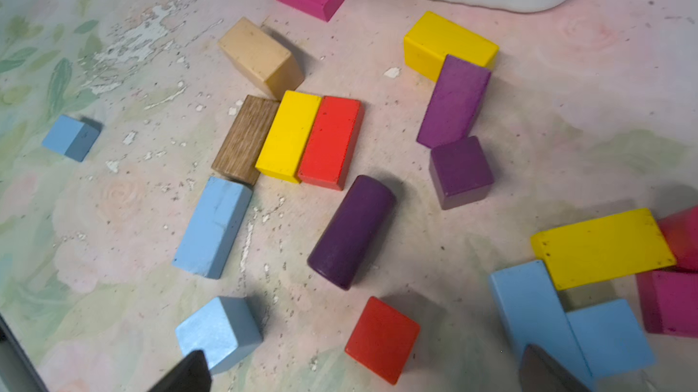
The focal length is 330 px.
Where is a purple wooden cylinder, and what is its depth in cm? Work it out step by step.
Location: (337, 255)
Opposite edges: (331, 219), (371, 241)
Size in the image = √((371 − 331)² + (241 − 219)²) = 46 px
Actual size ≈ 2.6 cm
Distance from the camera = focal length × actual size ÷ size in the image = 330 × 2.6 ÷ 46 = 18.7 cm
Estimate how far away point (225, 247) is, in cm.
21.8
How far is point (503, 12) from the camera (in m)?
0.253
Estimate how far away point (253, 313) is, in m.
0.207
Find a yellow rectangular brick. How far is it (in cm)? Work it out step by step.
Location: (617, 245)
Opposite edges: (544, 263), (663, 235)
Size in the image = √((663 − 544)² + (263 − 235)²) = 122 px
Actual size ≈ 6.2 cm
Distance from the camera = focal length × actual size ÷ size in the image = 330 × 6.2 ÷ 122 = 16.8 cm
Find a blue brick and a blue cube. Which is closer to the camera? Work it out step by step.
Blue brick: at (202, 254), depth ≈ 21.1 cm
Blue cube: at (70, 137), depth ≈ 26.4 cm
Depths: 21.1 < 26.4
Closer to the camera: blue brick
